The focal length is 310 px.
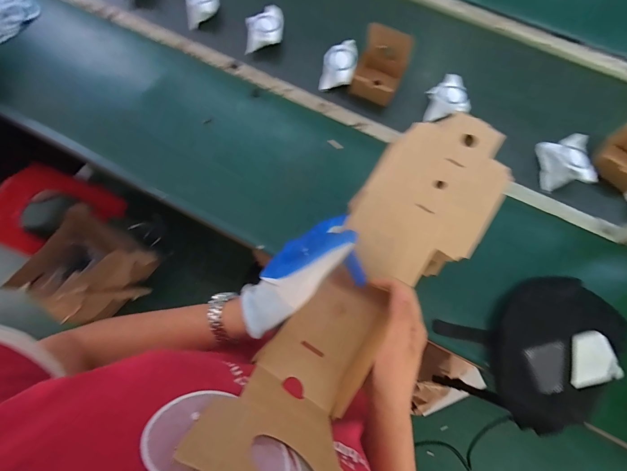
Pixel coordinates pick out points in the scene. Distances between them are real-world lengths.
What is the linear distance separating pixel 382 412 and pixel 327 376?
0.250 feet

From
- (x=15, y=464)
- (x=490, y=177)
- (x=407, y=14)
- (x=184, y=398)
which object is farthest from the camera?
(x=407, y=14)

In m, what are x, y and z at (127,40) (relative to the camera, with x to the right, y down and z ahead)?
(-0.537, -0.562, 0.882)

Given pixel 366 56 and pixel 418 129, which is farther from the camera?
pixel 366 56

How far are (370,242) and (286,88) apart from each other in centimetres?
46.3

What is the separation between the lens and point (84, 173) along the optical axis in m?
1.272

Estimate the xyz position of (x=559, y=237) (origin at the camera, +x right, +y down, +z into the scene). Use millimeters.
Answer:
(538, 5, 669)

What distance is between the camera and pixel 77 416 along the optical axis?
18.2cm

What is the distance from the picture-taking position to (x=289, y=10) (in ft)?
3.035

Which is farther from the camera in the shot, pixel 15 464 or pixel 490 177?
pixel 490 177

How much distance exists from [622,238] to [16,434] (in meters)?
0.892

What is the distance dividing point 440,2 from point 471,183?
25.81 inches

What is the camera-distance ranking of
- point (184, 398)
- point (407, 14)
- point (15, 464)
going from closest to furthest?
point (15, 464)
point (184, 398)
point (407, 14)

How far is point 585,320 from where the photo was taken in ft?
1.755

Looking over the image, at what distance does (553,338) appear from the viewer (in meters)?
0.535

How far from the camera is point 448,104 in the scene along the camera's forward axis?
2.247 ft

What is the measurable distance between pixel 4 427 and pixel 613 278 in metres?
0.948

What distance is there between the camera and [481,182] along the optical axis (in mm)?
518

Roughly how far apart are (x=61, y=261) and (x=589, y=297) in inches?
60.29

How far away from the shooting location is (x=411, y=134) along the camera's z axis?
0.545m

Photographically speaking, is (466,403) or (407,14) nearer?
(407,14)

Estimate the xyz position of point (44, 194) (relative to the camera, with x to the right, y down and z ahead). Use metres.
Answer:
(-0.963, -0.145, 1.096)

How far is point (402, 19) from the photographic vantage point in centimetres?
100.3
